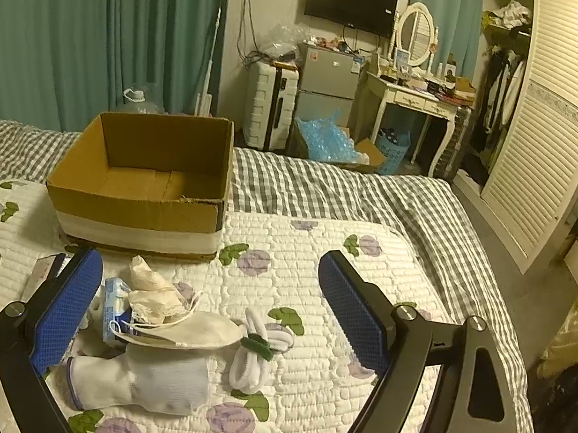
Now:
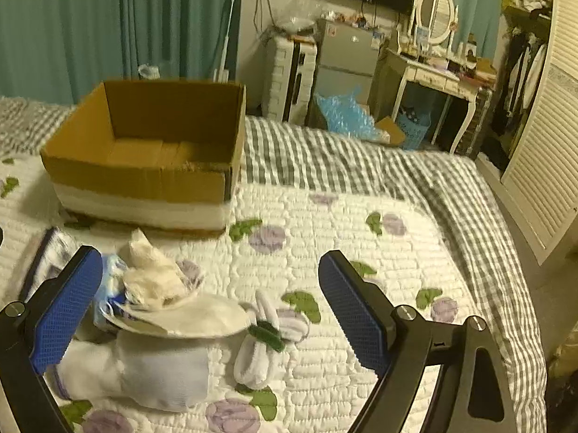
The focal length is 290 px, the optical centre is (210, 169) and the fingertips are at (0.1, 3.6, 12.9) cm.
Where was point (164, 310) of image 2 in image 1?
[165, 326]
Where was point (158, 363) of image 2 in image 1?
[163, 372]
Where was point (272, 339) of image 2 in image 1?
[262, 350]
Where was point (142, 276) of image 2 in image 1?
[146, 297]
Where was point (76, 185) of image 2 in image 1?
[79, 214]
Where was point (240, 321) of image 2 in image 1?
[234, 334]
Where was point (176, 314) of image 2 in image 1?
[177, 329]
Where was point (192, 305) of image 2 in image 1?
[190, 322]
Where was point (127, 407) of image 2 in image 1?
[135, 414]
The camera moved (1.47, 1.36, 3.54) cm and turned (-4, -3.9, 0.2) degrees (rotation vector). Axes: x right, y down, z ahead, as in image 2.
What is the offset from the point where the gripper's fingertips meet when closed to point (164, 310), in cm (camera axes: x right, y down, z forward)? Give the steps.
Match in image 1: (165, 326)
Lens distortion: significant, but it mostly cancels in the depth
Corrected for the turn = (165, 326) rotated by (4, 3.9, -0.2) degrees = (187, 300)
Disparity in x = 187 - 164 = 23 px
Pixels from centre = 187 - 210 = -23 px
Depth = (focal length * move right - pixels from centre * move ahead) / disparity = (290 * 1.47 - (-23) * 3.54) / 23 = (426.3 - (-81.42)) / 23 = 507.72 / 23 = 22.1 cm
Right of the camera ≈ -3.8 cm
Down from the camera ≈ 11.9 cm
From the fingertips = (right, down, depth) - fingertips = (-3.8, 11.9, 22.1) - (0.1, 3.6, 12.9) = (-3.9, 8.3, 9.2) cm
Between the fingers? no
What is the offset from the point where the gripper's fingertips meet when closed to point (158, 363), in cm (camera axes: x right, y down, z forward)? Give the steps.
Match in image 1: (163, 372)
Lens distortion: significant, but it mostly cancels in the depth
Corrected for the turn = (163, 372) rotated by (4, 3.9, -0.2) degrees = (185, 342)
Disparity in x = 185 - 158 = 27 px
Pixels from centre = 185 - 210 = -25 px
Depth = (focal length * move right - pixels from centre * move ahead) / disparity = (290 * 1.47 - (-25) * 3.54) / 27 = (426.3 - (-88.5)) / 27 = 514.8 / 27 = 19.1 cm
Right of the camera ≈ -4.2 cm
Down from the camera ≈ 15.5 cm
From the fingertips = (right, down, depth) - fingertips = (-4.2, 15.5, 19.1) - (0.1, 3.6, 12.9) = (-4.3, 11.9, 6.2) cm
Between the fingers? no
